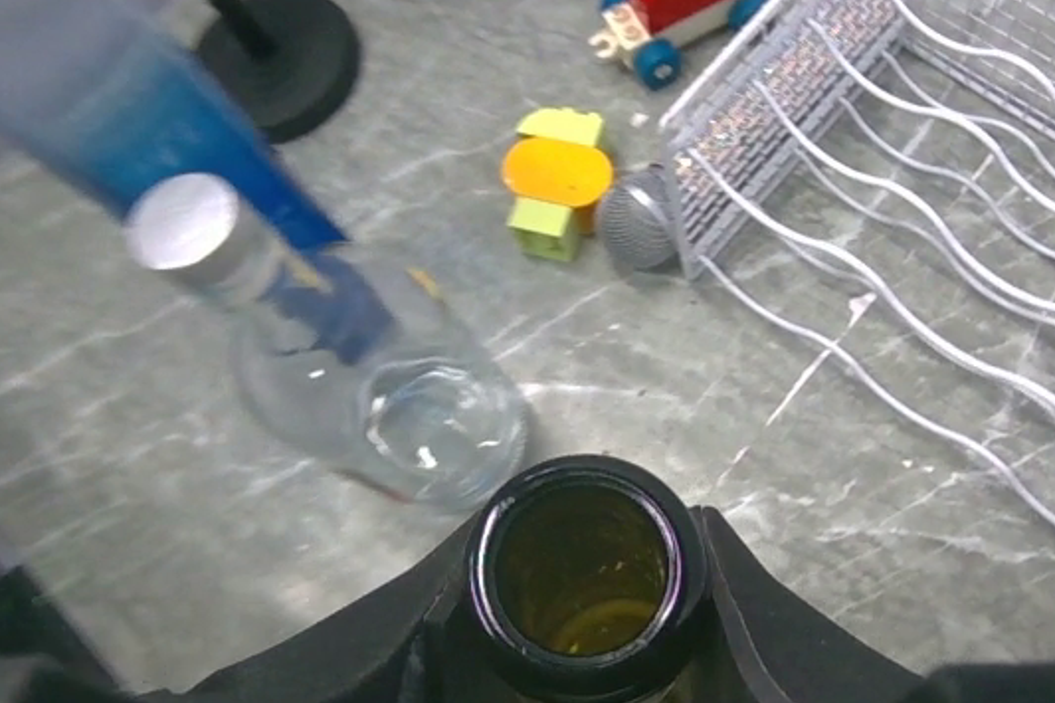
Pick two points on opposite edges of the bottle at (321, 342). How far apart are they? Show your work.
Physical size ≈ 7.6 cm
Opposite edges: (277, 435), (360, 264)
Size in pixels = √((360 − 277)² + (435 − 264)²) = 190 px
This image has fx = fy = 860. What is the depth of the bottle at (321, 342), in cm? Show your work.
Distance from the camera = focal length × physical size / size in pixels = 860 × 7.6 / 190 = 34.4 cm
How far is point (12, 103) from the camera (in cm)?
26.0
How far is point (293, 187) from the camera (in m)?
0.366
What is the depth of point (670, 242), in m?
0.459
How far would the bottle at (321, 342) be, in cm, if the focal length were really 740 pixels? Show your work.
Distance from the camera = focal length × physical size / size in pixels = 740 × 7.6 / 190 = 29.6 cm
